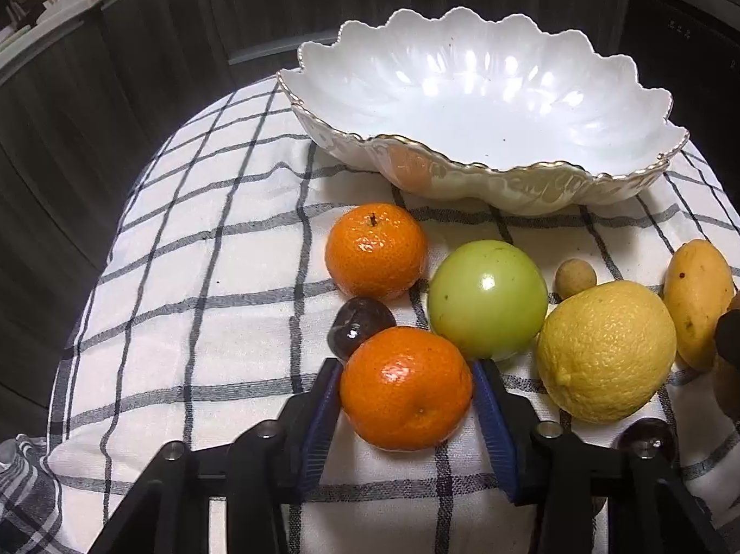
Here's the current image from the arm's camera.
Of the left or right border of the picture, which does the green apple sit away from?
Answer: left
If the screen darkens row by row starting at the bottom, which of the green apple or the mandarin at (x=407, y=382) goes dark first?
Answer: the mandarin
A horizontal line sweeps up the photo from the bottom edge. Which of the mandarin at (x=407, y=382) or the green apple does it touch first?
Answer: the mandarin
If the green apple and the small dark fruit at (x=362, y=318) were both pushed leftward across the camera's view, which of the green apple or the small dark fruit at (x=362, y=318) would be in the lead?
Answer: the small dark fruit
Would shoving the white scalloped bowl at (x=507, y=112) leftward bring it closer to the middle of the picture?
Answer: yes
